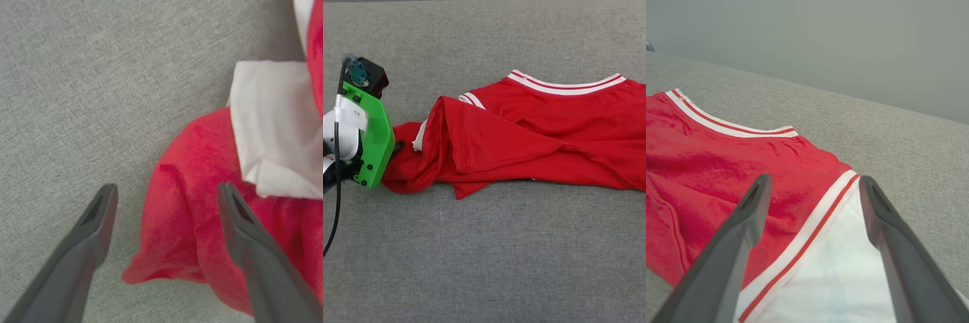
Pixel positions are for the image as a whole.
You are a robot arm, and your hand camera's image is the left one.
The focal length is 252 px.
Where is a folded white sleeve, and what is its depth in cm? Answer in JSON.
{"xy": [281, 136], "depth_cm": 10.6}
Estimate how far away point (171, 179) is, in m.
0.119
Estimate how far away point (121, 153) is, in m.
0.142
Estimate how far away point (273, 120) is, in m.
0.108
